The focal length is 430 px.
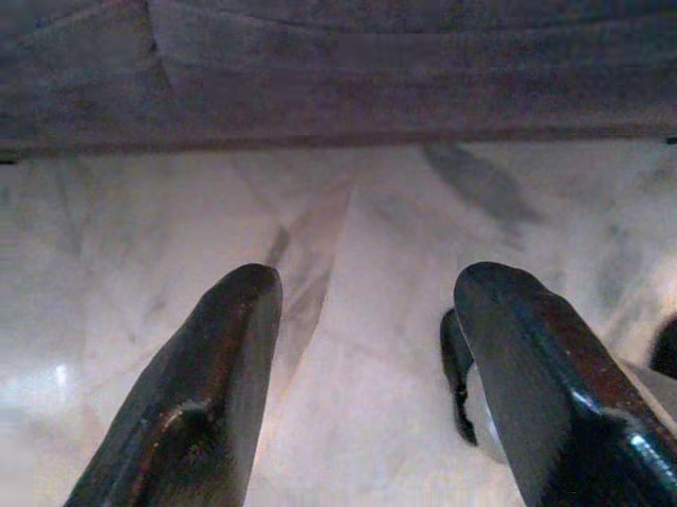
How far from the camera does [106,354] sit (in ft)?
2.341

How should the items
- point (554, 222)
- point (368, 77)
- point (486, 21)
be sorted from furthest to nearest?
point (554, 222) > point (368, 77) > point (486, 21)

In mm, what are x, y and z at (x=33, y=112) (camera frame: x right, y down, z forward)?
(-283, -127, 391)

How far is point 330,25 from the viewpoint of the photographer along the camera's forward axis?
0.285m

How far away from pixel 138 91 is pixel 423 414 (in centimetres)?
54.2

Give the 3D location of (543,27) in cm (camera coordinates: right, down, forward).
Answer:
(12.5, -14.0, 26.8)

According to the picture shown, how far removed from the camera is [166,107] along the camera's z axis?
14.47 inches

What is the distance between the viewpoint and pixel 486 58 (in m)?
0.290

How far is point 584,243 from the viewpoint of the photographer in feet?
2.054

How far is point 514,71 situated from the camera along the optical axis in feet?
0.977

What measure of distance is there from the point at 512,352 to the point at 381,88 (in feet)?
0.956

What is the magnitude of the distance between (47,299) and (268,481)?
499mm

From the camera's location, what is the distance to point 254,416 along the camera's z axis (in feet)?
0.260

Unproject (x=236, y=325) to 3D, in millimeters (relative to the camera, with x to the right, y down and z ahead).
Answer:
(-17, 12, 69)

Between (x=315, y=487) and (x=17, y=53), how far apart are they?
62.6cm

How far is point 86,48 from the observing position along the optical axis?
1.045 ft

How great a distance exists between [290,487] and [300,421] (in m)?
0.098

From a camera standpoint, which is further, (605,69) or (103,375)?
(103,375)

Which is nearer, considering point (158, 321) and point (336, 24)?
point (336, 24)

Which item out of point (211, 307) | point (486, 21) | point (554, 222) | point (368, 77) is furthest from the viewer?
point (554, 222)

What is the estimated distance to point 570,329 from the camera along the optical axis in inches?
2.65

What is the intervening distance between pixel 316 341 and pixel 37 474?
0.520 metres

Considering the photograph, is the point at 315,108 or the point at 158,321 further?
the point at 158,321
